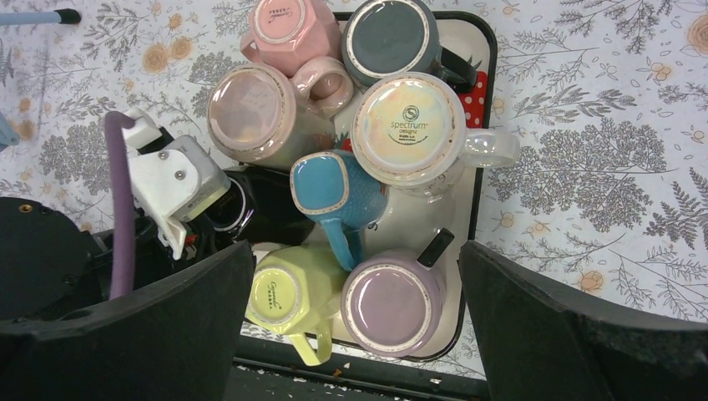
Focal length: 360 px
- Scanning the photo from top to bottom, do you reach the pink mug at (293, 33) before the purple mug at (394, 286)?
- Yes.
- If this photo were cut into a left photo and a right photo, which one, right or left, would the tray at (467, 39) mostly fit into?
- Right.
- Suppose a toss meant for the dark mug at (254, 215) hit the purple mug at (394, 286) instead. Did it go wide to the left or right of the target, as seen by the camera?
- Right.
